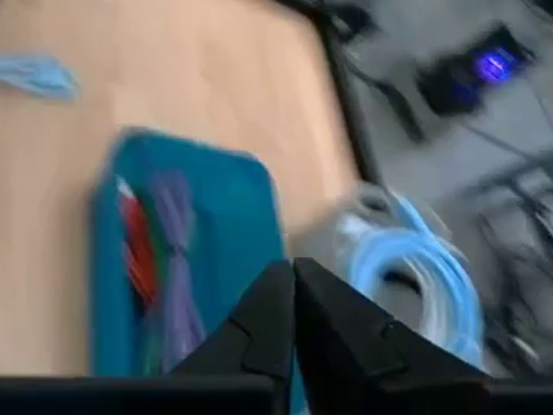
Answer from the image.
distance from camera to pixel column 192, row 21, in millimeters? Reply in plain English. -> Its depth is about 487 mm.
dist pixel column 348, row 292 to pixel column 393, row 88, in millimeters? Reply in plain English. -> It's about 2768 mm.
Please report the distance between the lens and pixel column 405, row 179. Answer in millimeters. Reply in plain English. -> It's roughly 2472 mm from the lens.
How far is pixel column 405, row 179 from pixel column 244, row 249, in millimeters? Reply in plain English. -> About 2231 mm, straight-line.
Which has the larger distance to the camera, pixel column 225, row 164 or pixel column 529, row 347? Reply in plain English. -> It's pixel column 529, row 347.
